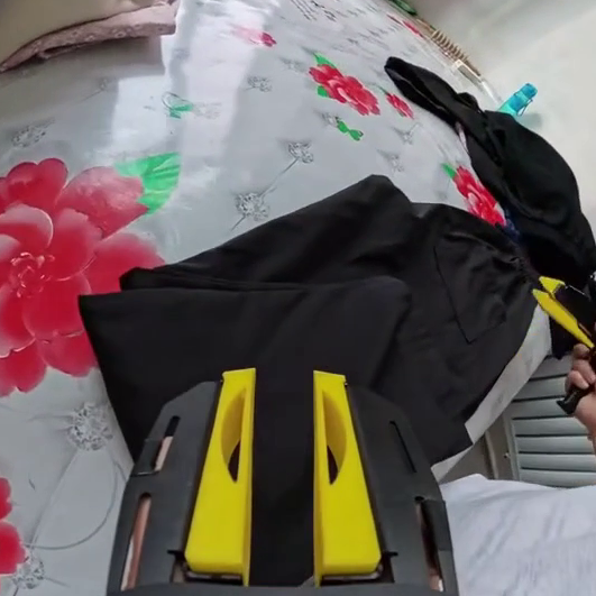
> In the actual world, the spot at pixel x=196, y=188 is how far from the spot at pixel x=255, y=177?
Roughly 7.7 centimetres.
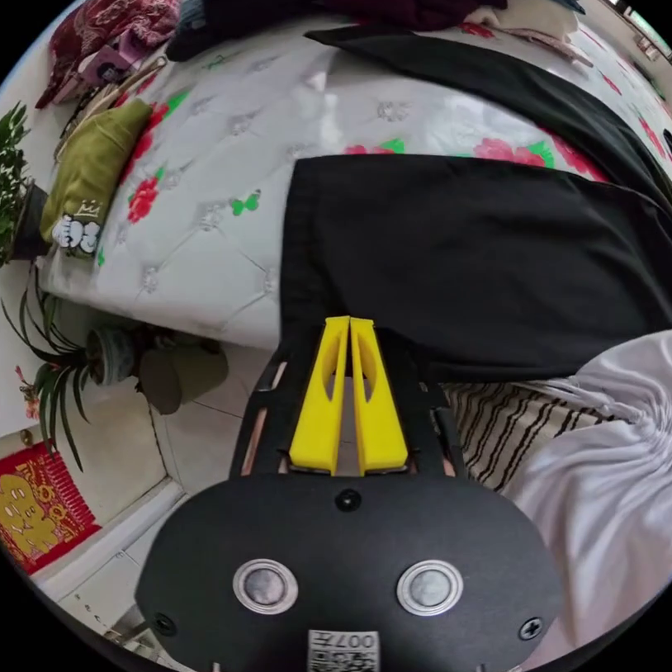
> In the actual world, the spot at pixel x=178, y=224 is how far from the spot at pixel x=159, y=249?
Roughly 4.9 centimetres.
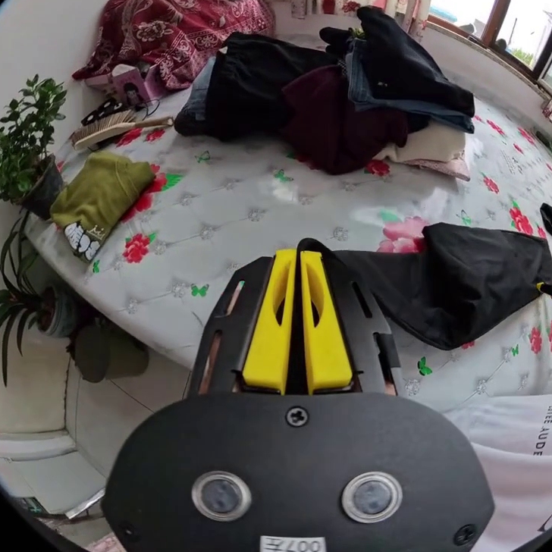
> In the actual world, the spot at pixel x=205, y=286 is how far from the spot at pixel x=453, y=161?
Roughly 90.2 centimetres.
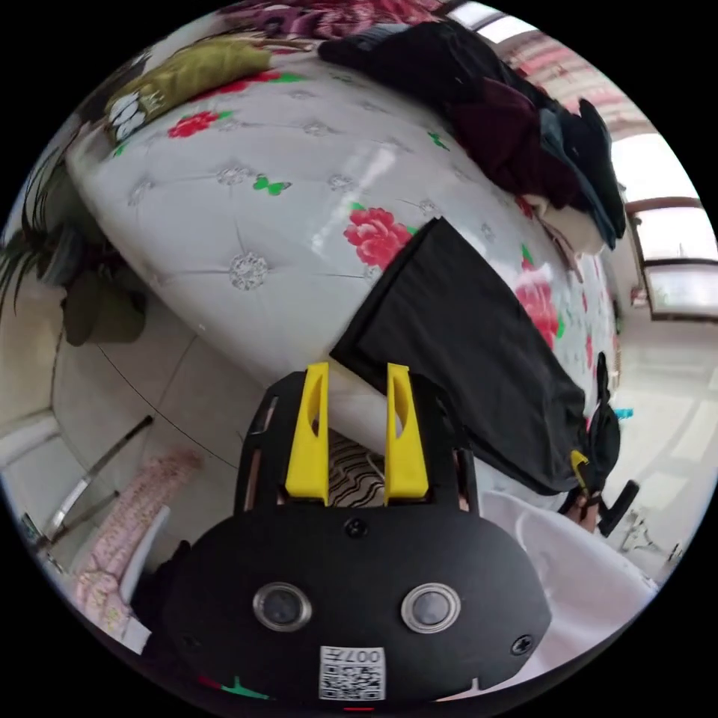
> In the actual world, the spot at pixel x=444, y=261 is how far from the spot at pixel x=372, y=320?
Roughly 14.7 centimetres.
